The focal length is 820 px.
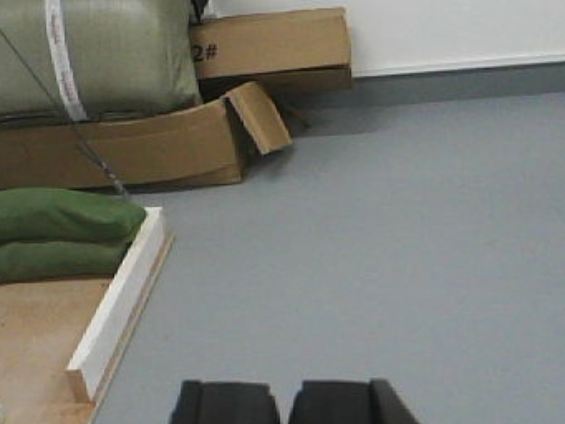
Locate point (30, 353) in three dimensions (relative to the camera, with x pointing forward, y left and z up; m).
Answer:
(1.719, 0.525, -0.296)

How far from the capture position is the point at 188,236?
7.005ft

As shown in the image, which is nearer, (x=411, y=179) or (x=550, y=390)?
(x=550, y=390)

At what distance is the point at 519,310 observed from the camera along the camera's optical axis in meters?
1.683

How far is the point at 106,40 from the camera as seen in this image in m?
2.215

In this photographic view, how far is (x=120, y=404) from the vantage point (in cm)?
155.8

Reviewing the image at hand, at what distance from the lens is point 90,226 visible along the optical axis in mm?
1898

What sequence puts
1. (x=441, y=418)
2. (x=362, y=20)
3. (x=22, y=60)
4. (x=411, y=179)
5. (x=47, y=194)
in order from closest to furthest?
(x=441, y=418) < (x=47, y=194) < (x=22, y=60) < (x=411, y=179) < (x=362, y=20)

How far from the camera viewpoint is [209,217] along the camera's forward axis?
221.8 cm

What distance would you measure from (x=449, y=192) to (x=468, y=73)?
705mm

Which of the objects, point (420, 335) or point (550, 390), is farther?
point (420, 335)

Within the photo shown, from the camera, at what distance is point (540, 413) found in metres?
1.408

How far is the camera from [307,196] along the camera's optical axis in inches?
88.96

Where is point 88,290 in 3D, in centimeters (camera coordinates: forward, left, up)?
(191.4, 45.0, -18.4)

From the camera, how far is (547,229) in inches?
77.10

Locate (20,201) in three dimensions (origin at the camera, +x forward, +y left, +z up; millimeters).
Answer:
(1953, 619, 25)

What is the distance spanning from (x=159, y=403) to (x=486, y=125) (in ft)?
4.838

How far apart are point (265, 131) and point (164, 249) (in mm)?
521

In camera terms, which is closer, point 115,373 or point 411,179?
point 115,373

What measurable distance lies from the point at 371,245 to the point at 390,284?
0.579ft

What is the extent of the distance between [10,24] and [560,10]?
65.16 inches

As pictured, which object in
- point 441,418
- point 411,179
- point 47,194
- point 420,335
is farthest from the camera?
point 411,179

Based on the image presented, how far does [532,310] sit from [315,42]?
112.4 cm
